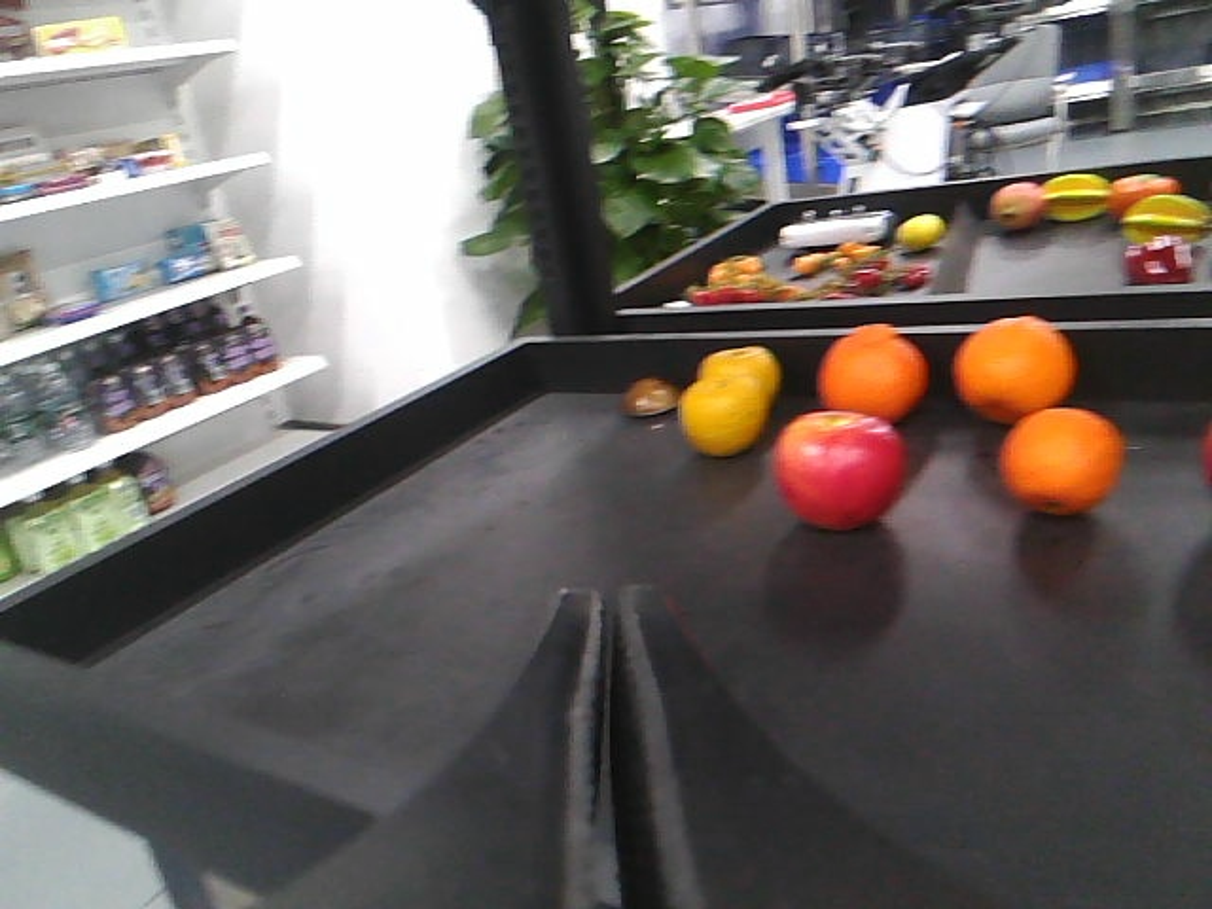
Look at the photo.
How wide is the apple at (839, 459) from the gripper's point of view?
=> 9.8 centimeters
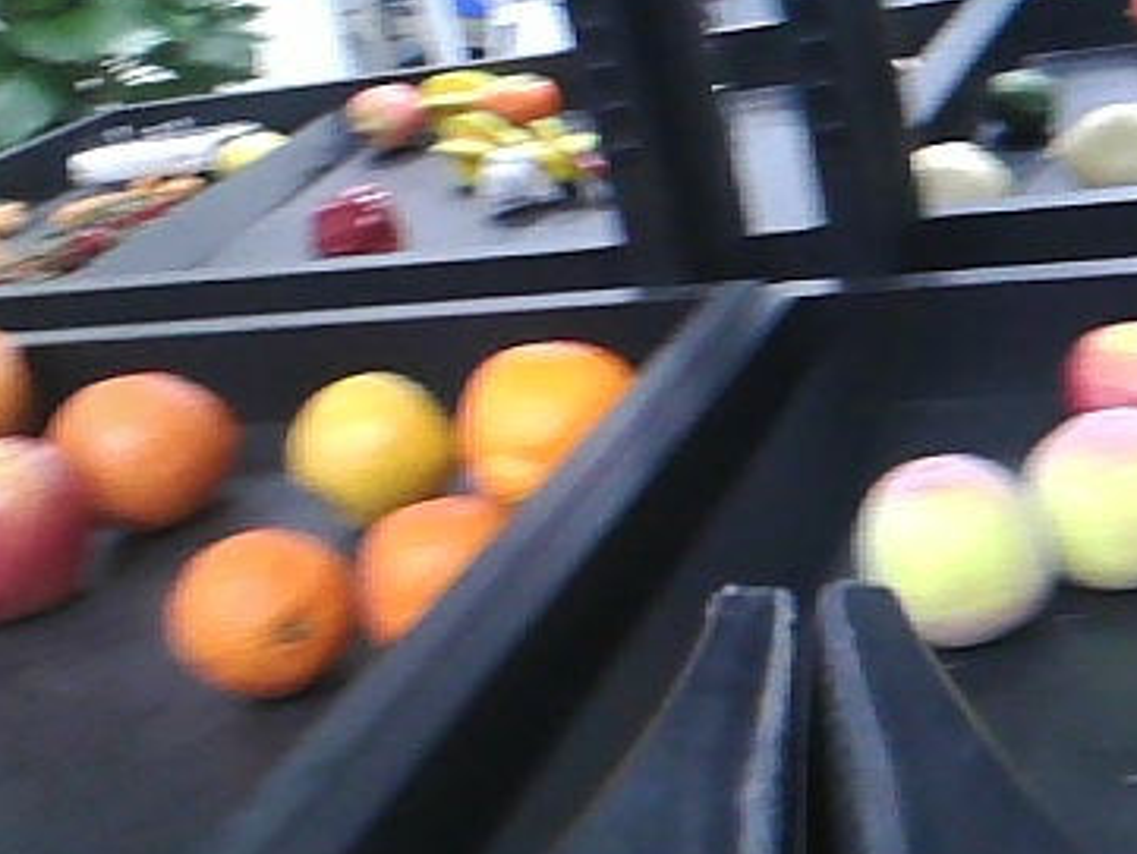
How wide is the orange at (256, 612) from the gripper's point of view?
=> 8.1 centimeters
